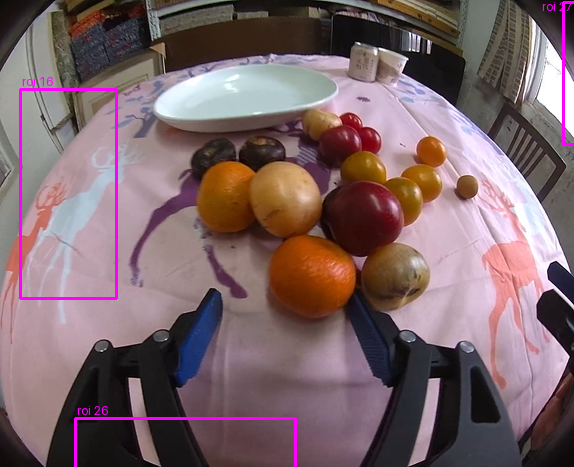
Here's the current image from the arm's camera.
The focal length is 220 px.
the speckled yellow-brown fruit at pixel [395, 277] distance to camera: 3.9 inches.
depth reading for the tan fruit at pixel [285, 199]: 4.2 inches.
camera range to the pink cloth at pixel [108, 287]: 4.8 inches.
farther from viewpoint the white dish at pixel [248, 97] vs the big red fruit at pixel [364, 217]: The white dish.
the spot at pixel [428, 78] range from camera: 34.0 inches.
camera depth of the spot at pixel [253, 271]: 5.4 inches.
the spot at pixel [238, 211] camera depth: 5.0 inches.
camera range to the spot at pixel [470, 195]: 6.8 inches.
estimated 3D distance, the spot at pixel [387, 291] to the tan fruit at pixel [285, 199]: 2.7 inches.
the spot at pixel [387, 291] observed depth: 4.0 inches.
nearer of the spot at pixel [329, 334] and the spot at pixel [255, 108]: The spot at pixel [329, 334].
